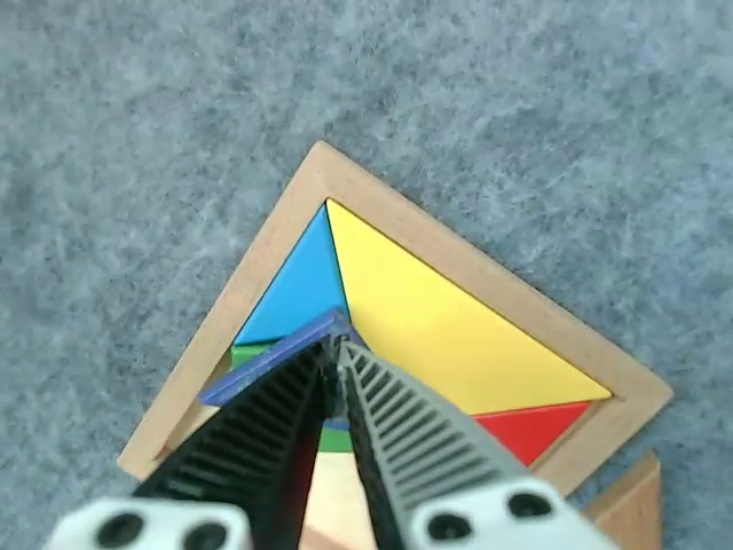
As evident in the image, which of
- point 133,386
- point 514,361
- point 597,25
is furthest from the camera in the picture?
point 133,386

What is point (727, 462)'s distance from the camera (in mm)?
161

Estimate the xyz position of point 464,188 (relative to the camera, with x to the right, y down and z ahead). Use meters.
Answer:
(0.026, -0.023, 0.137)

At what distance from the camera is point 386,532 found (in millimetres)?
82

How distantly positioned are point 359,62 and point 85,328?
0.111 meters

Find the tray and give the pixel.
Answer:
[288, 206]

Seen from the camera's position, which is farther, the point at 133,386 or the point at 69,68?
the point at 133,386

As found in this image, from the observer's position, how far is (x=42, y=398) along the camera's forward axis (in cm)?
16.7

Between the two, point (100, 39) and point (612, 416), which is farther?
point (612, 416)

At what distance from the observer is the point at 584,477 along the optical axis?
15.7 cm

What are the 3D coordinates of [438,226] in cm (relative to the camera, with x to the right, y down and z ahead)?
(1.9, -1.3, 13.4)

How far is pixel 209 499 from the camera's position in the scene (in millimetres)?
79

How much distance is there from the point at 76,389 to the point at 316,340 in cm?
8.8

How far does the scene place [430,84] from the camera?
0.424 ft

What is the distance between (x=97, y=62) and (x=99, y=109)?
0.038ft

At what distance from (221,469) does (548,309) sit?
0.303ft

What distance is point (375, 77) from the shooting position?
0.129m

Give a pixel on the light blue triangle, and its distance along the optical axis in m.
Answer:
(300, 288), 0.140 m

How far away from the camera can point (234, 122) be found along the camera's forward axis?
5.31 inches
